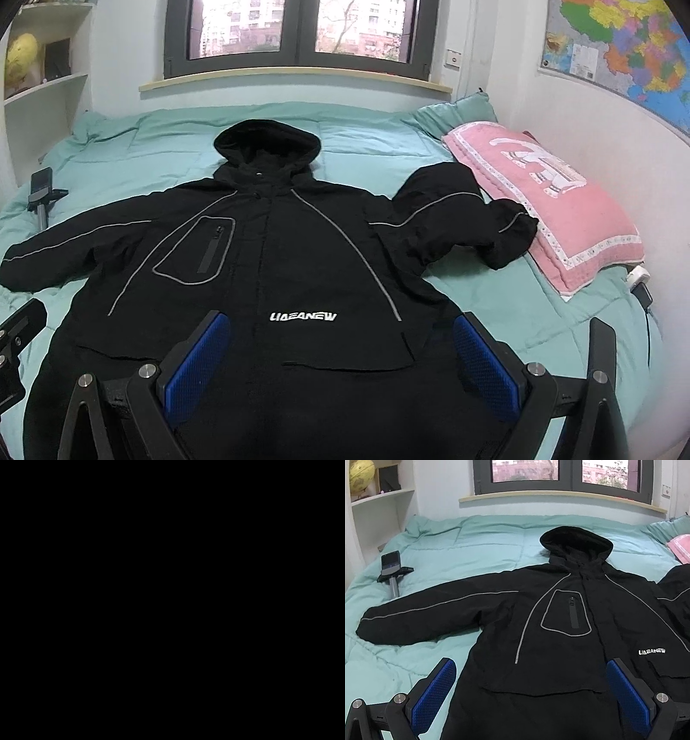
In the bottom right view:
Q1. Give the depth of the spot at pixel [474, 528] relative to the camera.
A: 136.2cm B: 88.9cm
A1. B: 88.9cm

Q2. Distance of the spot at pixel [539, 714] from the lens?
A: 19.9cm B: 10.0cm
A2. A: 19.9cm

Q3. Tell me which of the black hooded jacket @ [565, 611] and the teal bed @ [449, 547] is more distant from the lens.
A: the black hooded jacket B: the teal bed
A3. B: the teal bed

